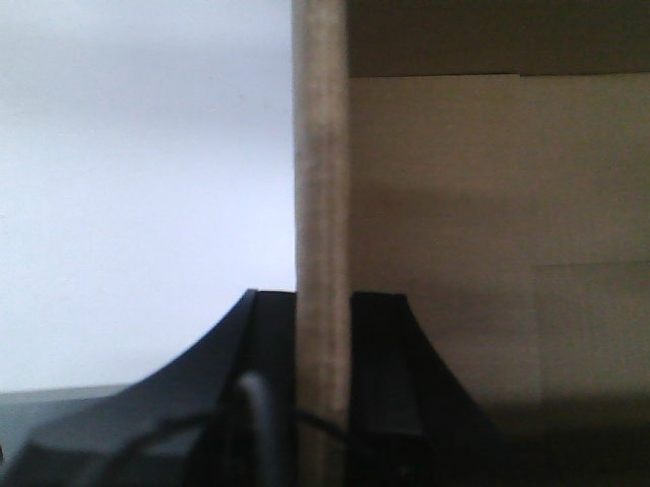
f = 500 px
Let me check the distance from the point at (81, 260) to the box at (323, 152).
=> 0.389 m
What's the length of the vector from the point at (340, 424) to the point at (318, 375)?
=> 0.008 m
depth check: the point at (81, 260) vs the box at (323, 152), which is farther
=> the point at (81, 260)
